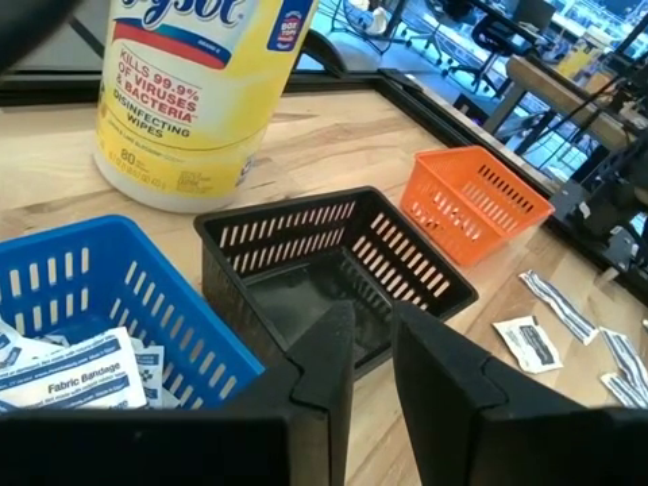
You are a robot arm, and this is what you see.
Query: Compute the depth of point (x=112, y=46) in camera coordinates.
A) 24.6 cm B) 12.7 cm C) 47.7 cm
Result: A)
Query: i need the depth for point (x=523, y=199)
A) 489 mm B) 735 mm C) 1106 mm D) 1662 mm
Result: A)
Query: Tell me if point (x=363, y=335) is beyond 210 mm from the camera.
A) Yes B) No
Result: A)
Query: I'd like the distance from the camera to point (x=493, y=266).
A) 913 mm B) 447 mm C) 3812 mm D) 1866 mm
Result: B)
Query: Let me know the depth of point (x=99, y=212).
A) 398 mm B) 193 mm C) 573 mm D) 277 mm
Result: D)
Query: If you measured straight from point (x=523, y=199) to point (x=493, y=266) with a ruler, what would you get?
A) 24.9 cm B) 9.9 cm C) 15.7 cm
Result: B)
